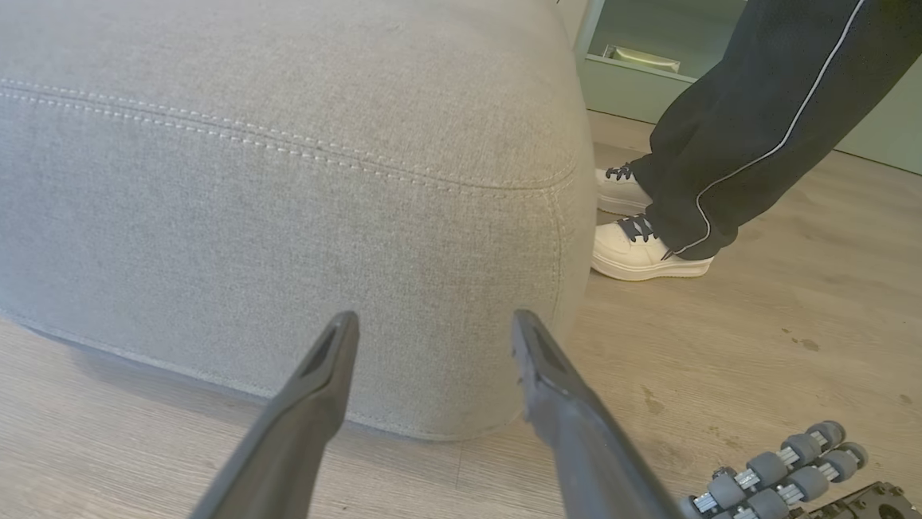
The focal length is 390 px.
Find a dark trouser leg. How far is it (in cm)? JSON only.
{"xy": [751, 120], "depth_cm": 53.7}
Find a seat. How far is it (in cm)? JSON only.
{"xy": [258, 159], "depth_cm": 20.5}
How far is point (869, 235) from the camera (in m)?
1.005
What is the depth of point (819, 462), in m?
0.268
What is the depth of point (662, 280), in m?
0.743
